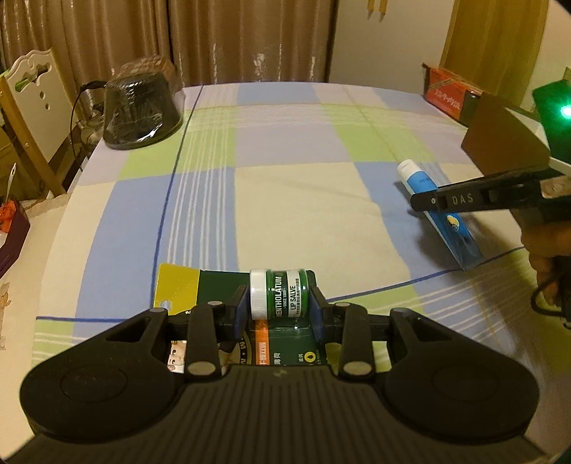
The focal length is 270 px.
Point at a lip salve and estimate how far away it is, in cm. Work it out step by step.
Pixel: (278, 293)
Edges: (250, 294), (307, 293)
Apparent span = √((307 - 250)² + (294 - 293)²) = 57 px
Physical span ≈ 3.0 cm
Depth = focal length × physical span / apparent span = 270 × 3.0 / 57 = 14.2 cm
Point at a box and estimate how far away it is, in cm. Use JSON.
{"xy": [446, 91], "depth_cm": 43.0}
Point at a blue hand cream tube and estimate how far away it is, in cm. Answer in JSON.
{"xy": [450, 227], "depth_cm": 22.0}
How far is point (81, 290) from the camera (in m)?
0.178
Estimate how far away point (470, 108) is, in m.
0.398
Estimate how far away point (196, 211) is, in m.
0.244
